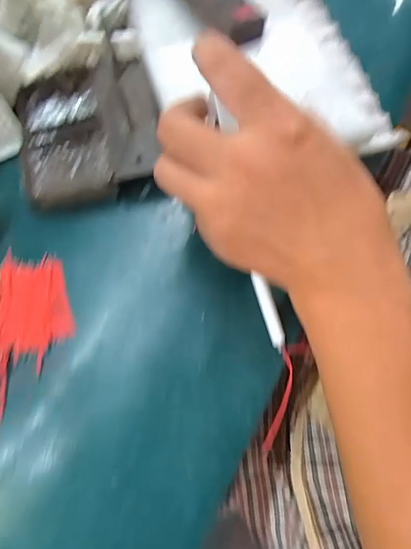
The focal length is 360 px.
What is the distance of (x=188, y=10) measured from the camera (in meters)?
0.304

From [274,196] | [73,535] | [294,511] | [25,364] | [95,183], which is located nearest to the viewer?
[274,196]

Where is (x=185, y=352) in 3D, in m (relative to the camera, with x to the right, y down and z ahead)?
(-0.014, 0.052, 0.243)

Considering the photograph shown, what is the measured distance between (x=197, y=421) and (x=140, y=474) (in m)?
0.043

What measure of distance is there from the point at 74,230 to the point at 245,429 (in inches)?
6.89

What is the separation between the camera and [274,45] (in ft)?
0.949

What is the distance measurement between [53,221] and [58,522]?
0.184m

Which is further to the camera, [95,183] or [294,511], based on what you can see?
[294,511]

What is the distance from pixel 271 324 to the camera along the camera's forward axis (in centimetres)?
22.5

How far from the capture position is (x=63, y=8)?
27.0 cm

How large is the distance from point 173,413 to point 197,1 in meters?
0.315

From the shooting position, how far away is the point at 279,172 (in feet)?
0.532

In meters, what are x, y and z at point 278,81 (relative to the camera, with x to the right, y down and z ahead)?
(0.056, -0.148, 0.280)

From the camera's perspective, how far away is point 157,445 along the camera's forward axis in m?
0.219

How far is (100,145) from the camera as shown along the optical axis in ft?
0.882

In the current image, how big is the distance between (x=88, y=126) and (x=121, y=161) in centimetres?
4.2

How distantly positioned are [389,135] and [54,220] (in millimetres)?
255

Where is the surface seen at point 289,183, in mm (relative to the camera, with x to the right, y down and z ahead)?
(38, -41, 164)

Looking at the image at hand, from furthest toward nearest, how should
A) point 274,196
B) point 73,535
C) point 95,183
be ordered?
point 95,183
point 73,535
point 274,196

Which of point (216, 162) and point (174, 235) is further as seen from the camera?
point (174, 235)

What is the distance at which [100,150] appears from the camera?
269 mm

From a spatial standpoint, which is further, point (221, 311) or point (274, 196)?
point (221, 311)

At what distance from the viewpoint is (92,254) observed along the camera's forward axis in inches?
10.06
